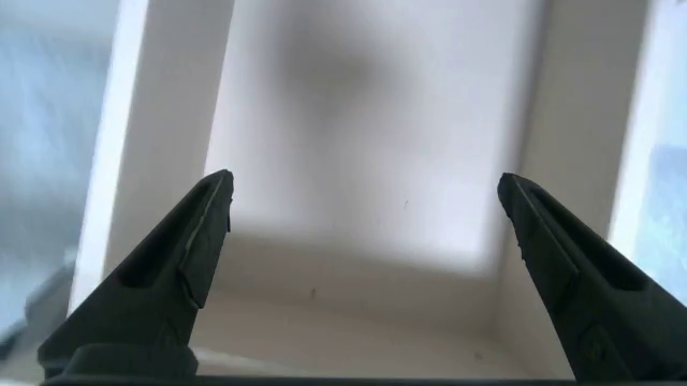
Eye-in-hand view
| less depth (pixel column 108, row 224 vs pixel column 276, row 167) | pixel column 108, row 224 |
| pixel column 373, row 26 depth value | 0.38 m |
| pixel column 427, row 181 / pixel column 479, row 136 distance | 0.07 m |
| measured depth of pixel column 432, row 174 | 0.37 m |
